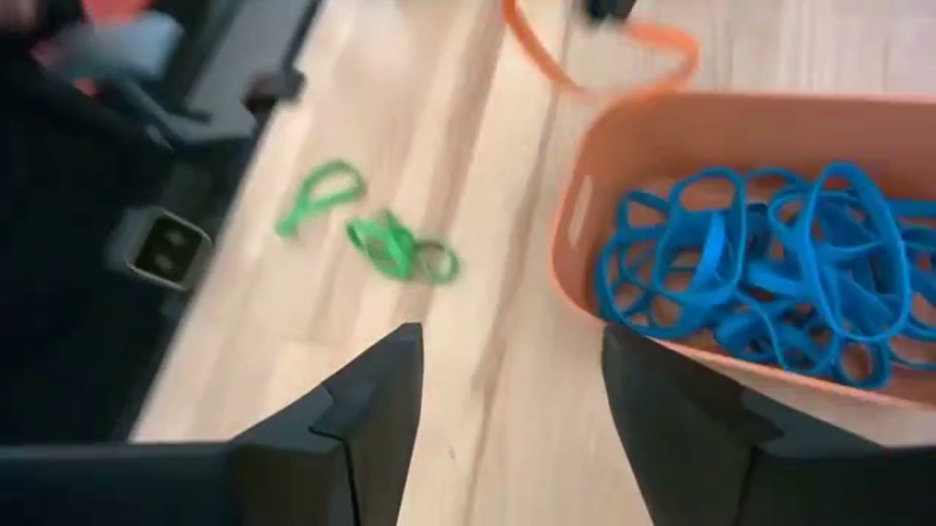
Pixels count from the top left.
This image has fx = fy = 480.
The lateral correction needed for the orange basket at 658,138 is to the right.
Looking down the gripper's axis, the fingertips are behind the orange basket at 658,138 by 12 cm.
In the gripper's frame, the orange basket at 658,138 sits relative to its pointing line, up or down, at 3 cm up.
